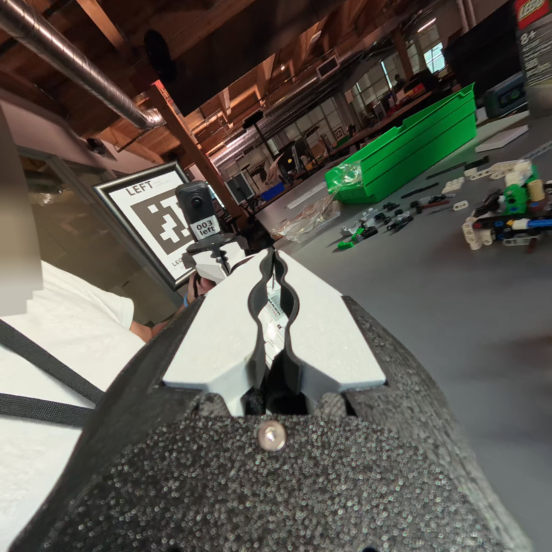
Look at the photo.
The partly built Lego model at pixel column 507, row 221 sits 7.8 inches from the camera.
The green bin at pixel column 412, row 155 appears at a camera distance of 19.8 inches.
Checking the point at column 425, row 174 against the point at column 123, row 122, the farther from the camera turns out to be the point at column 123, row 122.
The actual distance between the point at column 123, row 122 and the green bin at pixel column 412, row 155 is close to 231.6 inches.
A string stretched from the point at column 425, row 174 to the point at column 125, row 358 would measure 25.4 inches.
